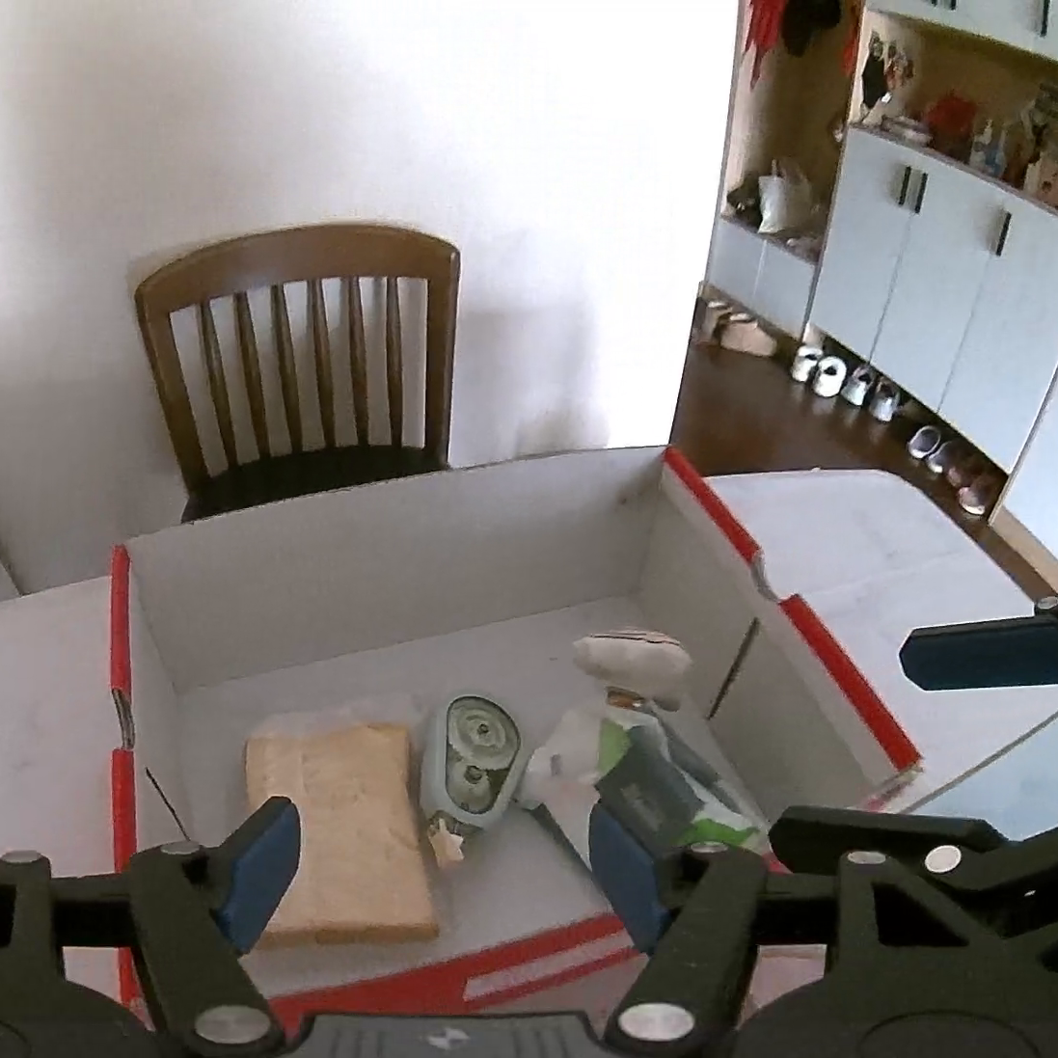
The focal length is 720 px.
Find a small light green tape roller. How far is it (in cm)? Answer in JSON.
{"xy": [478, 764], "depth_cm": 31.7}
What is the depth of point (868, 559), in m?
0.456
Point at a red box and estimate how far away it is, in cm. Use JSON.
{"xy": [792, 614], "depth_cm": 27.7}
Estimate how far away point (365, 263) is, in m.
0.888
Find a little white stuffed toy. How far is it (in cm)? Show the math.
Pixel: (633, 663)
Opposite edges: (622, 690), (645, 631)
Span in the image = √((645 − 622)² + (690 − 631)²) = 63 px
Actual span ≈ 2.7 cm
Distance = focal length × actual span ÷ span in the image = 720 × 2.7 ÷ 63 = 30.9 cm
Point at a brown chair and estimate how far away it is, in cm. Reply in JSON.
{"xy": [300, 354], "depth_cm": 99.6}
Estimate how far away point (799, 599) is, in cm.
27.6
